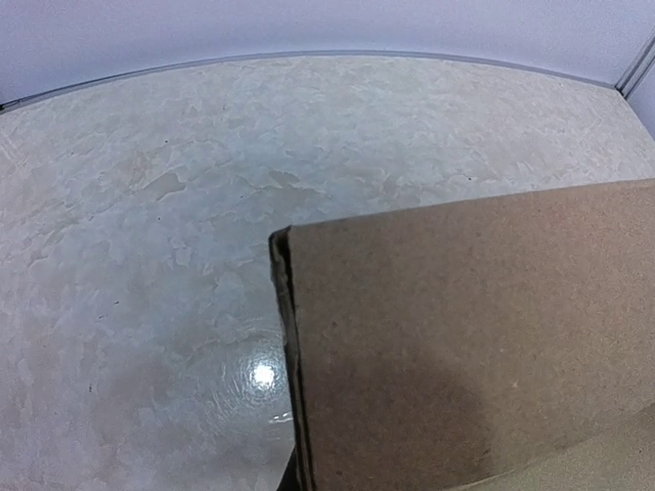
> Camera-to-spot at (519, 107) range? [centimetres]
around 41.6 cm
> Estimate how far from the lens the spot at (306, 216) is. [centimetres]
around 30.6 cm
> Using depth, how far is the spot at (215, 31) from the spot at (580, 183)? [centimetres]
around 50.1 cm
